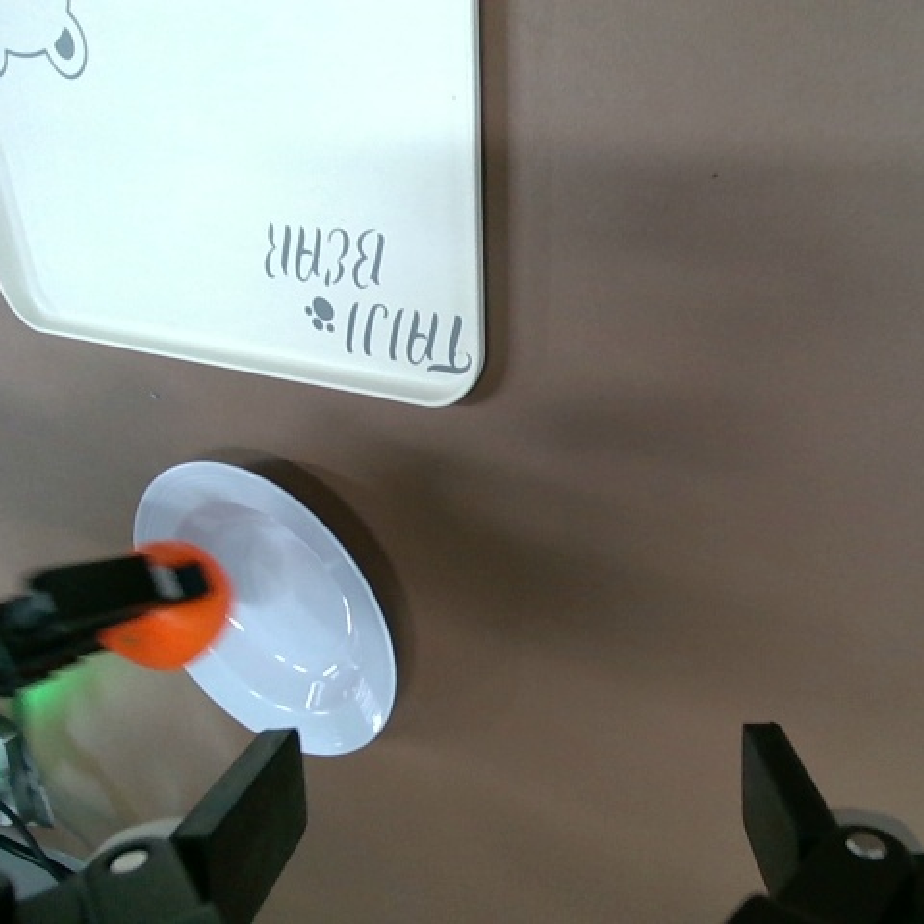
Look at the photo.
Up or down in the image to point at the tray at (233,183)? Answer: up
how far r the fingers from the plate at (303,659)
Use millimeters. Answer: 402
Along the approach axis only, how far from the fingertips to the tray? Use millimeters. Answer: 263
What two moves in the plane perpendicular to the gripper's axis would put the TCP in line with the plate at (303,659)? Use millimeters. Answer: left 174 / down 116
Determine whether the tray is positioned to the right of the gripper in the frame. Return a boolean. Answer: false
